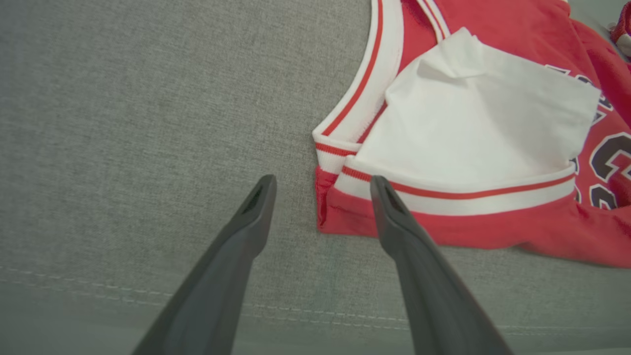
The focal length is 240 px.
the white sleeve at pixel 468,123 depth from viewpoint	15 centimeters.
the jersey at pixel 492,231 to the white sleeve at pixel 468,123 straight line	7 centimeters.
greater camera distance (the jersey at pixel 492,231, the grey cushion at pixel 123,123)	The jersey.
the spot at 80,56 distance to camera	10 centimeters.
